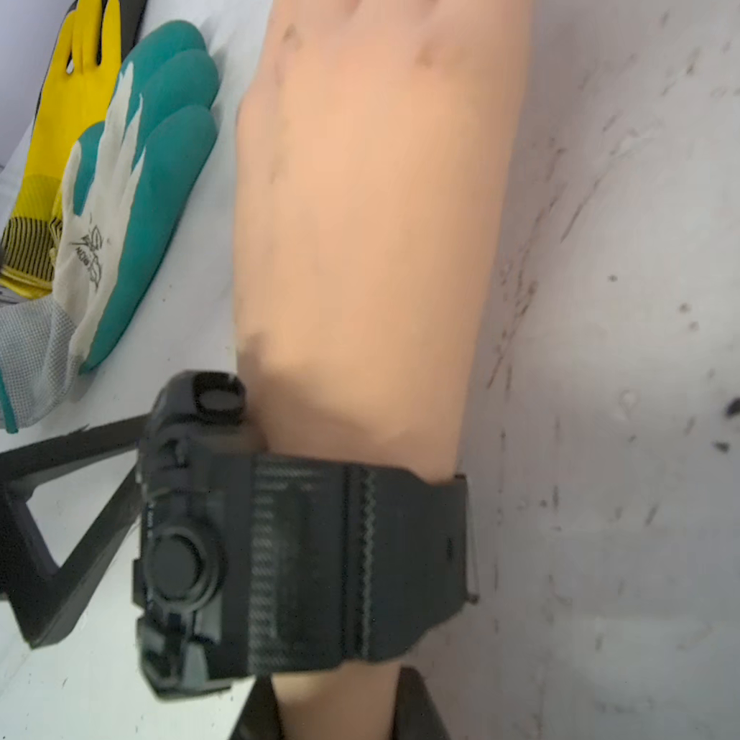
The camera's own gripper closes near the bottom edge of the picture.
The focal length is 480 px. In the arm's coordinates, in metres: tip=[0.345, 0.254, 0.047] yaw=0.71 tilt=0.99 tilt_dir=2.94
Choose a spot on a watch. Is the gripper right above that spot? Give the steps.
Watch: at (285, 551)
Where the gripper would land: (427, 671)
Offset right in the picture ~ 0.019 m, ignoring height (the point only appears left of the landing spot because of the viewpoint)
Offset up in the picture ~ 0.026 m
Picture right, in the arm's axes = (cos(yaw), sin(yaw)) = (cos(0.71), sin(0.71)) = (0.758, 0.652)
Picture up, in the arm's axes = (-sin(yaw), cos(yaw)) = (-0.652, 0.758)
Move = offset right * picture right + offset up * picture up = 0.019 * (0.758, 0.652) + 0.026 * (-0.652, 0.758) = (-0.003, 0.032) m
New position = tip + move = (0.345, 0.254) + (-0.003, 0.032) = (0.342, 0.286) m
Length of the move = sqrt((-0.003)**2 + 0.032**2) = 0.032 m
Lined up (within 0.02 m)? 0.032 >= 0.02, so no
